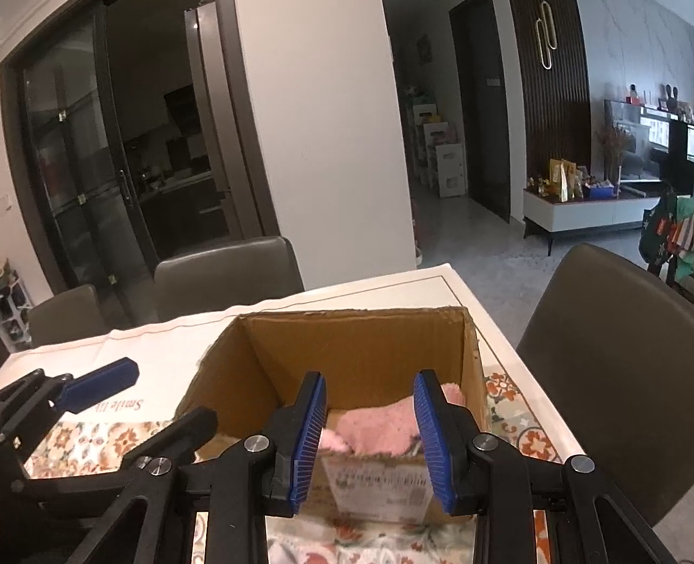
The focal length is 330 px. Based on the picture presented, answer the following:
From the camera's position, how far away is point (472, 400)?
0.738 ft

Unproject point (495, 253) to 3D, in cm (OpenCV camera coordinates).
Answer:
(104.2, -20.4, 218.5)

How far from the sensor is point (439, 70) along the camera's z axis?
3.082m

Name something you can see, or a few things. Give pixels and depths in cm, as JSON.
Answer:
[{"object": "pink cloth", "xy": [375, 425], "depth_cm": 25.6}, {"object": "box", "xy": [363, 347], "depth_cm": 31.3}]

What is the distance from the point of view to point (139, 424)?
0.403 m

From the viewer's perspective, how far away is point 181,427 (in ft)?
0.382

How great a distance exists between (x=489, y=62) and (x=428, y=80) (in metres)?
1.413

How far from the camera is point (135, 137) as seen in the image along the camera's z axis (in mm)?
2900

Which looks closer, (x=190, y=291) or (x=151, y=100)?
(x=190, y=291)

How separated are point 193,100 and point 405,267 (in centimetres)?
294.7

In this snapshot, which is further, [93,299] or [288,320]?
[93,299]

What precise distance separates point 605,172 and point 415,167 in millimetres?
2202

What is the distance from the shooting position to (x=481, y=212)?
9.535 ft

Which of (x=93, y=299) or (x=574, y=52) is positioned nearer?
(x=93, y=299)

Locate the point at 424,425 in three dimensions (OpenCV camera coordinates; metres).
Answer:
(0.025, 0.046, 0.099)

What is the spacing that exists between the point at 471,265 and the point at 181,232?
2.904 meters

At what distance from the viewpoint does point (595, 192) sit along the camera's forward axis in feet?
5.943

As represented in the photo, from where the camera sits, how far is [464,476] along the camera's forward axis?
0.226 feet
